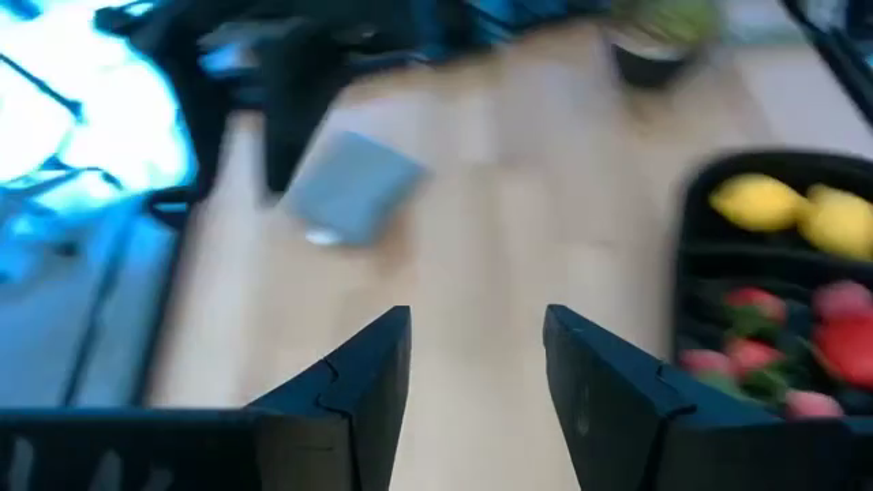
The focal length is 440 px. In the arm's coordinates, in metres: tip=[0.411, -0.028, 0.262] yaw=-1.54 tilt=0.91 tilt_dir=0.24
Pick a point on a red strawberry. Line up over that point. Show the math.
Red strawberry: at (808, 404)
Going straight down, the gripper lands at: (549, 451)
Gap right in the image ≈ 0.167 m
Gap up in the image ≈ 0.019 m
Image right, in the arm's axes = (cos(yaw), sin(yaw)) = (cos(-1.54), sin(-1.54)) = (0.031, -1.000)
Image up, in the arm's axes = (-sin(yaw), cos(yaw)) = (1.000, 0.031)
Move = gap right × image right + gap up × image up = 0.167 × (0.031, -1.000) + 0.019 × (1.000, 0.031) = (0.024, -0.166) m
Goal = tip + move = (0.411, -0.028) + (0.024, -0.166) = (0.435, -0.194) m
Distance to move = √(0.024² + (-0.166)²) = 0.168 m
Lined up already (within 0.02 m)? 0.168 ≥ 0.02, so no
